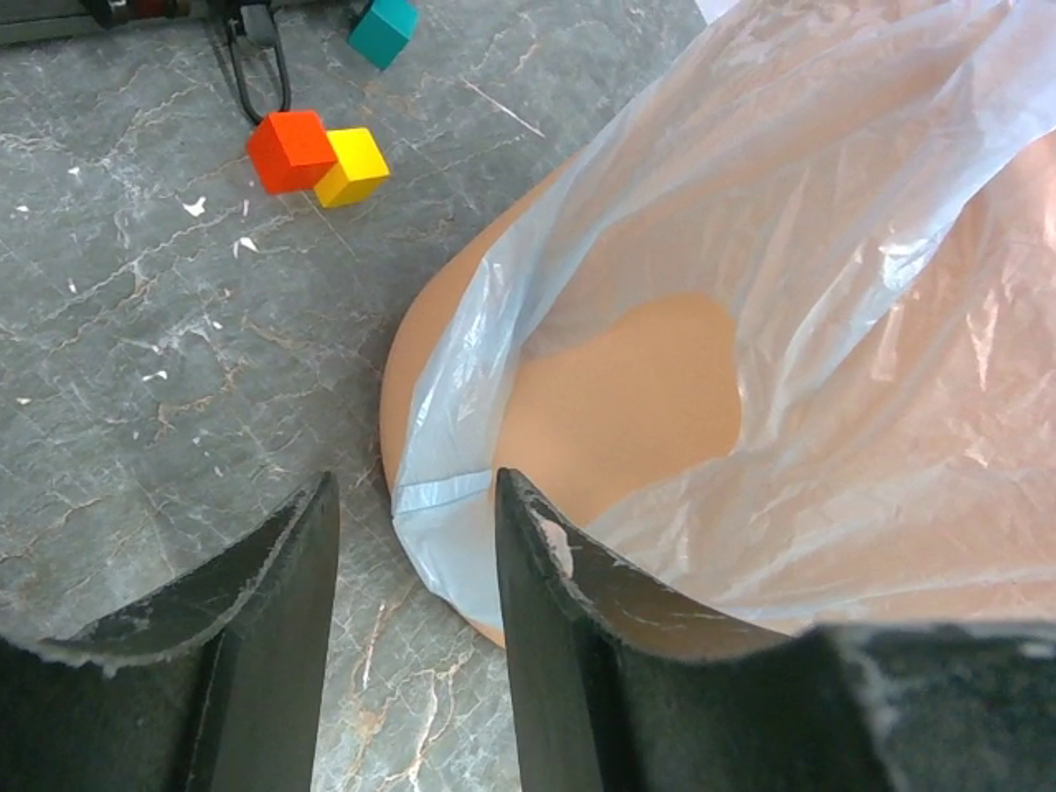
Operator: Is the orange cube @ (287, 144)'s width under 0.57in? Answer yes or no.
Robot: No.
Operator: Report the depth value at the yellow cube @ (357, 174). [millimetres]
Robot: 317mm.
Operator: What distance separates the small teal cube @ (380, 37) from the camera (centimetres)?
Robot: 37.0cm.
